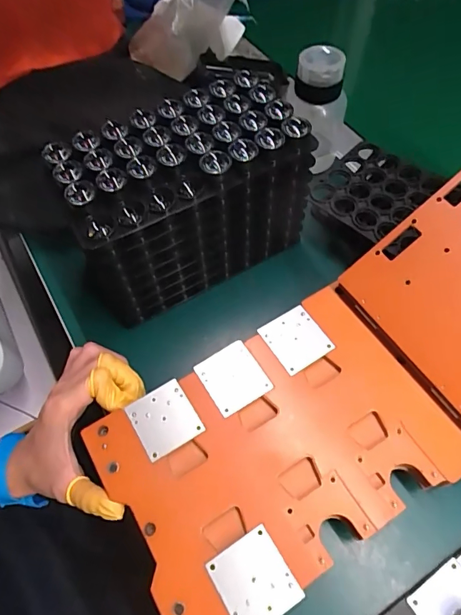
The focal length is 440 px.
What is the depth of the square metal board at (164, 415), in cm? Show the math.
Edges: (138, 438), (192, 406)
Physical size: about 4.6 cm
Apparent size = sqrt((192 - 138)^2 + (438 - 406)^2) = 63 px
Distance = focal length * physical size / apparent size = 440 * 4.6 / 63 = 32.1 cm
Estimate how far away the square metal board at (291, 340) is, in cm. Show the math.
Edges: (278, 316), (312, 363)
Physical size: about 4.7 cm
Apparent size = sqrt((312 - 278)^2 + (363 - 316)^2) = 58 px
Distance = focal length * physical size / apparent size = 440 * 4.7 / 58 = 35.7 cm
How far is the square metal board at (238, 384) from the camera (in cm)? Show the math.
Edges: (216, 352), (249, 404)
Physical size: about 4.7 cm
Apparent size = sqrt((249 - 216)^2 + (404 - 352)^2) = 62 px
Distance = focal length * physical size / apparent size = 440 * 4.7 / 62 = 33.4 cm
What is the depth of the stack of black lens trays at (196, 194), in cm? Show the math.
Edges: (75, 238), (311, 129)
Physical size: about 22.3 cm
Apparent size = sqrt((311 - 75)^2 + (238 - 129)^2) = 260 px
Distance = focal length * physical size / apparent size = 440 * 22.3 / 260 = 37.7 cm
